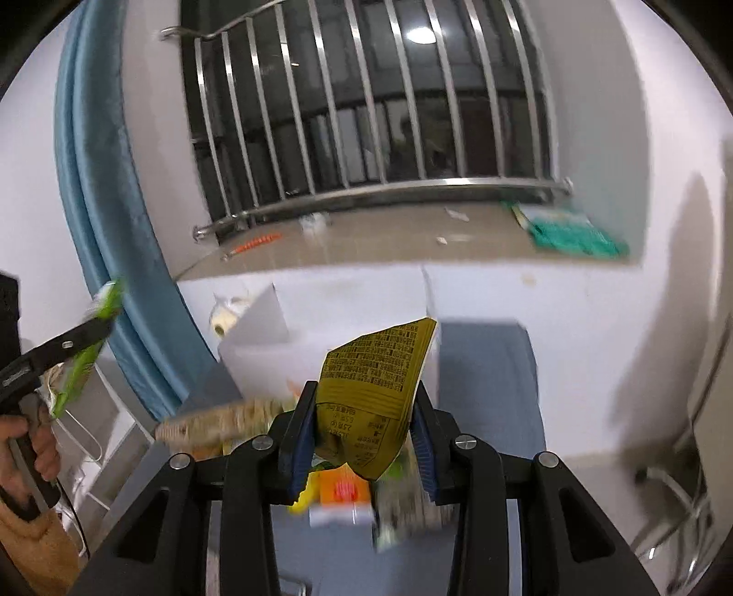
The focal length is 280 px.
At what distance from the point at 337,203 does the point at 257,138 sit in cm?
41.7

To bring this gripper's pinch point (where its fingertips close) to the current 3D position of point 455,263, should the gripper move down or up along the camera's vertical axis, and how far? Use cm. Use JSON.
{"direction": "up", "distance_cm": 12.9}

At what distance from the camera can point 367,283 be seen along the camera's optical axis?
1.615 feet

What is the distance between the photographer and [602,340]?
1.484ft

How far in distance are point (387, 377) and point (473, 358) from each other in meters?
0.367

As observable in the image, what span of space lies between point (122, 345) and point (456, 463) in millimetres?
922

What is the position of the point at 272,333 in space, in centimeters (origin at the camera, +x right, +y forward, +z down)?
(-16.4, 50.1, 3.3)

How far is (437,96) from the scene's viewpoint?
26.32 inches

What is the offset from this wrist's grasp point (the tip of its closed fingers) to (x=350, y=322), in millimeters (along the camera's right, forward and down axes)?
(-21, 406, -24)

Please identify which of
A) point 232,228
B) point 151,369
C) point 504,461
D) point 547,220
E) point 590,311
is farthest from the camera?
point 232,228

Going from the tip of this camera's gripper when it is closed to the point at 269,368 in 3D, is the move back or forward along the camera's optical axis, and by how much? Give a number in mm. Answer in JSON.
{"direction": "forward", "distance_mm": 224}

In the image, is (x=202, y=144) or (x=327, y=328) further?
(x=202, y=144)

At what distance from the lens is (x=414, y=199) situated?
0.943m

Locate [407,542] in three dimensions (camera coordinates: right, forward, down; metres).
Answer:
(0.046, 0.210, 0.224)

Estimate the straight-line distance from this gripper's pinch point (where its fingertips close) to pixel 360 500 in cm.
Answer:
19.1

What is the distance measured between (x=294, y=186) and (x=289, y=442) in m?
1.032

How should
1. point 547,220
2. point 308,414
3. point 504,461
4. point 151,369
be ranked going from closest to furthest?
point 504,461 < point 308,414 < point 547,220 < point 151,369

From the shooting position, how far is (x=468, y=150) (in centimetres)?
72.7

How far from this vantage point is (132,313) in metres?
0.566

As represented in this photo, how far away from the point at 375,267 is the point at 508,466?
0.457 meters

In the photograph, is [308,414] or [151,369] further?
[151,369]

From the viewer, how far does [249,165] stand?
90.2 centimetres

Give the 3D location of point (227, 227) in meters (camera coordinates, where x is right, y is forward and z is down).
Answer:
(-0.551, 1.023, -0.365)

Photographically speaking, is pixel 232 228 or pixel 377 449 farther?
pixel 232 228

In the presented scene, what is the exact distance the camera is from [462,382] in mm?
387

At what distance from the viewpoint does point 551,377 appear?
0.535 m

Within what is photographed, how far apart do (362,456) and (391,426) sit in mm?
16
